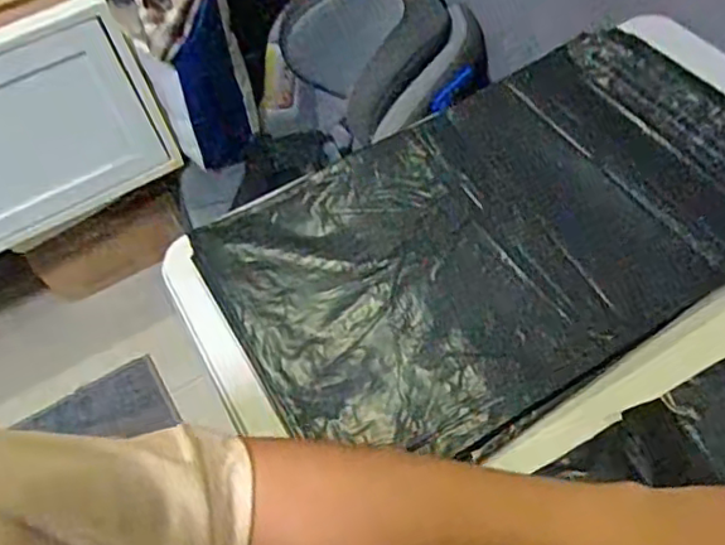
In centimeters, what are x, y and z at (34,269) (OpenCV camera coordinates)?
(-73.4, -0.4, 165.2)

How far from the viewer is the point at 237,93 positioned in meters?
1.301

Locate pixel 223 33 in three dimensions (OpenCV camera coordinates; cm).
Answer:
(-21.9, -38.1, 117.1)

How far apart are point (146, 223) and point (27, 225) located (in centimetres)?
27.4

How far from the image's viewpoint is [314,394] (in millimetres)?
529

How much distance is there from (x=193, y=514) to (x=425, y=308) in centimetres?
26.6

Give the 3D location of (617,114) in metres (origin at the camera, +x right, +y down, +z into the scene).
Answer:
(0.240, -0.148, 0.654)

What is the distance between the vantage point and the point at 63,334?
1.704 metres

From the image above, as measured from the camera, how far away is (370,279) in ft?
1.923

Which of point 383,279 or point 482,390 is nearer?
point 482,390

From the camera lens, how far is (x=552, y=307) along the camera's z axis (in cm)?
54.7

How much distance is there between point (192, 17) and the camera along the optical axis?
1146 mm

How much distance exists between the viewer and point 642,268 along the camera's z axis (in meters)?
0.557

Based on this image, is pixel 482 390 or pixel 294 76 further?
pixel 294 76

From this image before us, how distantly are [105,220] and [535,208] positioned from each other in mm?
1230

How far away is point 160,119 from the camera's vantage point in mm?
1342

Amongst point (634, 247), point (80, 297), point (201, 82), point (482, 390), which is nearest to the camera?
point (482, 390)

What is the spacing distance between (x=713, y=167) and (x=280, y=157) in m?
0.986

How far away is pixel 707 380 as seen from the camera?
0.497 m

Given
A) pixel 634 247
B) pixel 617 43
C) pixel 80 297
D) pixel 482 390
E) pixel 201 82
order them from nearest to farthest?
pixel 482 390 → pixel 634 247 → pixel 617 43 → pixel 201 82 → pixel 80 297

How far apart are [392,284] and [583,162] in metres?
0.211

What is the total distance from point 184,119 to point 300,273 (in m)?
0.838

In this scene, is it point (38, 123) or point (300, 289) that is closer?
point (300, 289)
